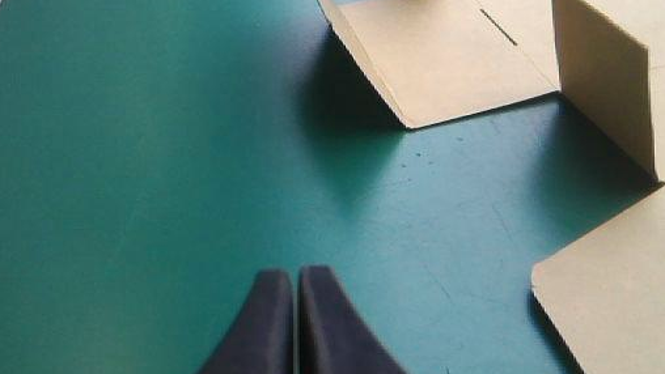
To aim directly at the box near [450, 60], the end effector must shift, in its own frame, down.
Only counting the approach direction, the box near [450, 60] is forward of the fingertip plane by 36 cm.
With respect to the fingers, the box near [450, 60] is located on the right.
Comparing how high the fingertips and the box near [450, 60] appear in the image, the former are lower.
